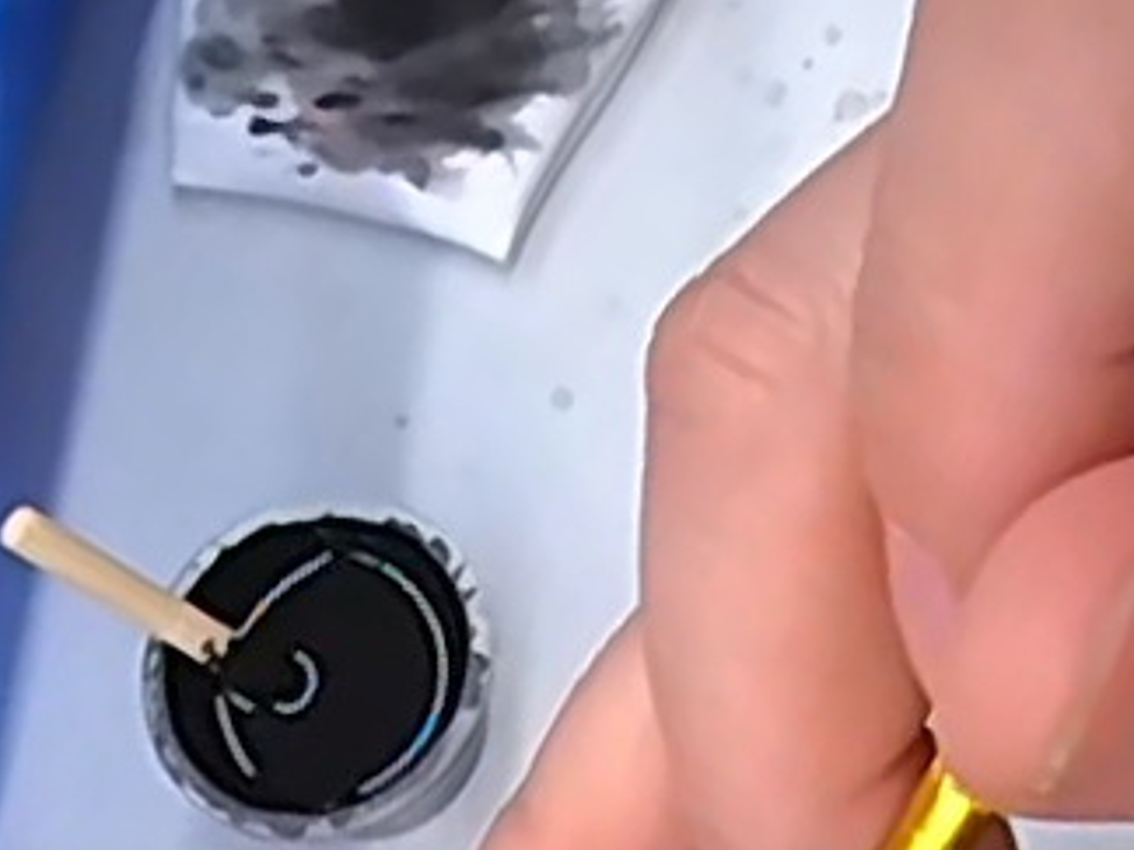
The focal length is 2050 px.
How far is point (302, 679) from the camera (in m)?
0.226
